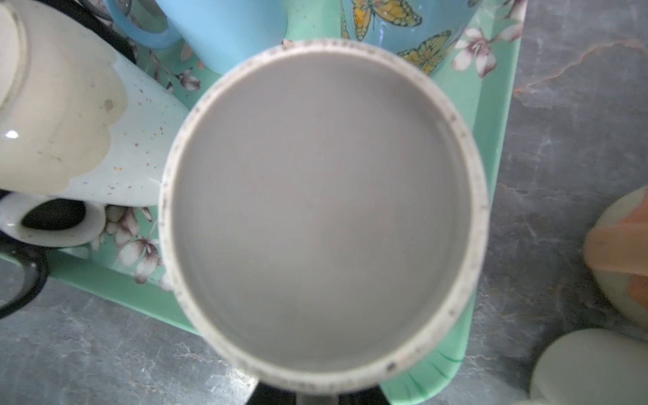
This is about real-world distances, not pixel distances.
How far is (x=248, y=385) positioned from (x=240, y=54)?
224 mm

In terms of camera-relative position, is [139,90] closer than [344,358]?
No

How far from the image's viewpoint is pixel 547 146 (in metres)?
0.163

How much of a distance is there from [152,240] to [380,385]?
7.46 inches

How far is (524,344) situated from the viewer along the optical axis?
0.150 metres

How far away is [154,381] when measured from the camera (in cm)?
16.6

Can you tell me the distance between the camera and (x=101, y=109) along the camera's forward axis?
0.106 metres

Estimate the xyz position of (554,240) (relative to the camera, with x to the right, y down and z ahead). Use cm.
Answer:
(15.2, 2.3, 15.5)

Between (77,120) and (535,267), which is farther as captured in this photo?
(535,267)

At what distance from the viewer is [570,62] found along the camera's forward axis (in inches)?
6.64

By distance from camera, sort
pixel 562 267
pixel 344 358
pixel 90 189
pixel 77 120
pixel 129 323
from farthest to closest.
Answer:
pixel 129 323
pixel 562 267
pixel 90 189
pixel 77 120
pixel 344 358

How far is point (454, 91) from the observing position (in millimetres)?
169

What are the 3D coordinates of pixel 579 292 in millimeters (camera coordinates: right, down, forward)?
(162, 53, 150)

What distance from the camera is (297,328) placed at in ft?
0.243

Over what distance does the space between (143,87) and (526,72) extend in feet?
0.844

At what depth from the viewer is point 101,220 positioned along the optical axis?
168 mm

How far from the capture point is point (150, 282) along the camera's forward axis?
17.2 centimetres

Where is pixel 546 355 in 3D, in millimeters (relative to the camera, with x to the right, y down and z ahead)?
(133, 85, 141)

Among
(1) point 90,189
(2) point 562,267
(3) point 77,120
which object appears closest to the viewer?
(3) point 77,120

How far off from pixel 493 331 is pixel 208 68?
0.915 ft

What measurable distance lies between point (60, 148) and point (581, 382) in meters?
0.270

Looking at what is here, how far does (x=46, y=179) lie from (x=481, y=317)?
0.253 metres
